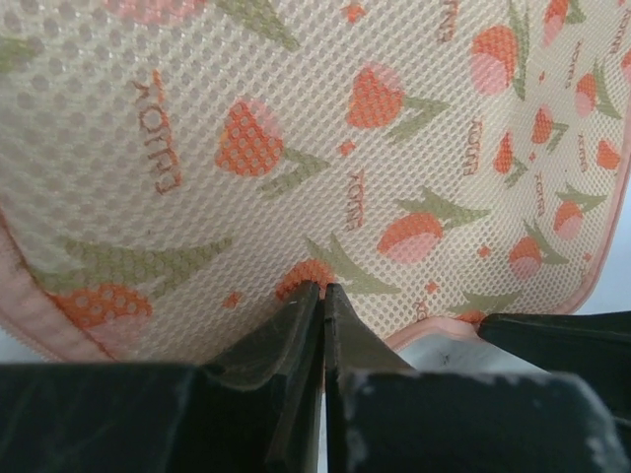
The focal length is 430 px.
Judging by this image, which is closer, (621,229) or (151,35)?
(151,35)

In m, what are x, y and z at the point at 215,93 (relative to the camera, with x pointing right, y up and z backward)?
(-0.026, 0.038, -0.116)

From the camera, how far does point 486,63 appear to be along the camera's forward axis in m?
0.163

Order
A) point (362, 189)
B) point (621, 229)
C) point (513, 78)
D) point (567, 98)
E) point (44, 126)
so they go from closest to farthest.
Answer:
point (44, 126) < point (362, 189) < point (513, 78) < point (567, 98) < point (621, 229)

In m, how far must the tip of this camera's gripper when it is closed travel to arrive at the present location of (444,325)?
0.064

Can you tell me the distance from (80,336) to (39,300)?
1.3 centimetres

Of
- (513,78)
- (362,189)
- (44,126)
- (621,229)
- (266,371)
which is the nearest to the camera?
(266,371)

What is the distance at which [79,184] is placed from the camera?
102mm

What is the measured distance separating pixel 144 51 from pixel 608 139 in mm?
231

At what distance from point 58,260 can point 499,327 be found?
165 millimetres

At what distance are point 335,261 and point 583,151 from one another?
15.6 centimetres

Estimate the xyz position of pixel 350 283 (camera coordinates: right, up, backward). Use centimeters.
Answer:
(1.3, -1.7, -15.4)

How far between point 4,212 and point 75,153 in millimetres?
19

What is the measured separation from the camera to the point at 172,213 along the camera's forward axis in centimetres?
11.5

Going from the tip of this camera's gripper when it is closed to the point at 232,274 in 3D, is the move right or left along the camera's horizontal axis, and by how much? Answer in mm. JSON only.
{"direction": "left", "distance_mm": 27}

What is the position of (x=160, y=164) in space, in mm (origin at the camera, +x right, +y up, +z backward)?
(-39, 18, -111)

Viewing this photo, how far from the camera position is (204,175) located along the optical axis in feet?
0.386

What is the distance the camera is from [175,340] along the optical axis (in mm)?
122

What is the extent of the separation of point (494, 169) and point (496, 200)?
1.4 cm

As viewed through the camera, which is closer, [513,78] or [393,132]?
[393,132]

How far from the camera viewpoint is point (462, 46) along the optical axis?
0.156m

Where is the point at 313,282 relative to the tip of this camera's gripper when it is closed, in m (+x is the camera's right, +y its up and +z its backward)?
(-0.003, 0.004, 0.009)

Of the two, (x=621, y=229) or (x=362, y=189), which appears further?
(x=621, y=229)

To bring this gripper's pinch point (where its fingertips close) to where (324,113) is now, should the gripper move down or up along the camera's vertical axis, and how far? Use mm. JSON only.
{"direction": "up", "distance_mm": 57}

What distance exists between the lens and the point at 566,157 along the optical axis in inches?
8.20

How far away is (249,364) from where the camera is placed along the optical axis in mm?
77

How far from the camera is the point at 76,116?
10.0 centimetres
